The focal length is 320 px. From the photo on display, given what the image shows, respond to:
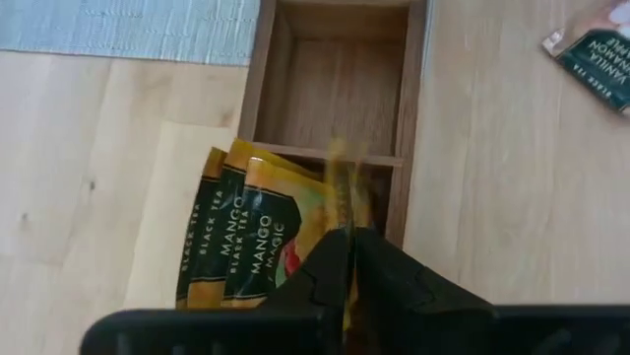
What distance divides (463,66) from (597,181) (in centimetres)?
9.3

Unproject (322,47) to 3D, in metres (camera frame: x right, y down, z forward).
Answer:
(0.003, -0.079, 0.190)

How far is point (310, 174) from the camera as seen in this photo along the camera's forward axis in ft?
0.448

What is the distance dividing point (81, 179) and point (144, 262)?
70 millimetres

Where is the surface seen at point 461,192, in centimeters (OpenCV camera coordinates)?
(7.9, 0.7, 17.4)

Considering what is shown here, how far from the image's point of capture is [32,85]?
0.713 feet

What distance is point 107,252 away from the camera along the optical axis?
7.66 inches

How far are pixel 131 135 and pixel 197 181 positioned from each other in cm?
5.6

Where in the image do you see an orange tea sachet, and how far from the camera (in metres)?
(341,182), 0.132 metres

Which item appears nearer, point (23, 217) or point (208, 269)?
point (208, 269)

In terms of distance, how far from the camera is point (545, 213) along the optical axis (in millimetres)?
168

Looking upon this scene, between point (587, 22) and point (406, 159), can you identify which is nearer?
point (406, 159)

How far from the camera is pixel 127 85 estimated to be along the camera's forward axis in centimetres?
20.8

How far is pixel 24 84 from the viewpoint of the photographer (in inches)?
8.59

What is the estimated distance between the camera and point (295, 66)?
18.9 centimetres

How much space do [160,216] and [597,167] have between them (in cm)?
24.7

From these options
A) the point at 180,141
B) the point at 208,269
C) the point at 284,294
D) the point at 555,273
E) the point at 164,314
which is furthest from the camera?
the point at 180,141

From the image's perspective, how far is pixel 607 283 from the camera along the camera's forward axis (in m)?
0.160
